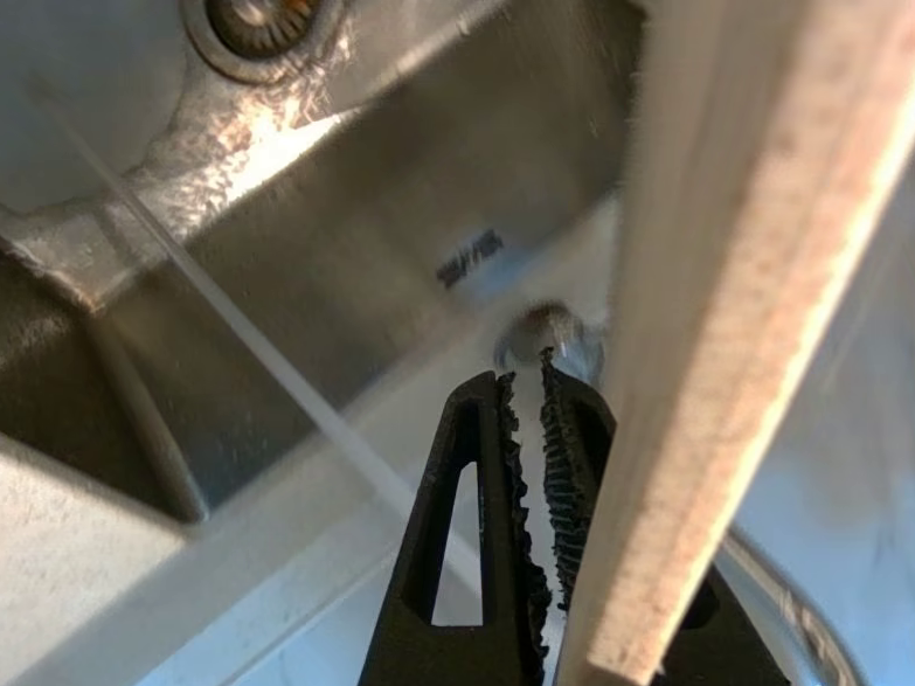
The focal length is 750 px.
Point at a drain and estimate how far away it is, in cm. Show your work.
Pixel: (255, 36)
Opposite edges: (193, 42), (326, 42)
Span in pixels = 326 - 193 = 133 px
Real span: about 9.2 cm
Depth = focal length * real span / span in pixels = 750 * 9.2 / 133 = 51.9 cm
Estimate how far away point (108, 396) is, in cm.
49.7
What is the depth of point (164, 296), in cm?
54.9
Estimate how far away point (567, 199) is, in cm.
51.6
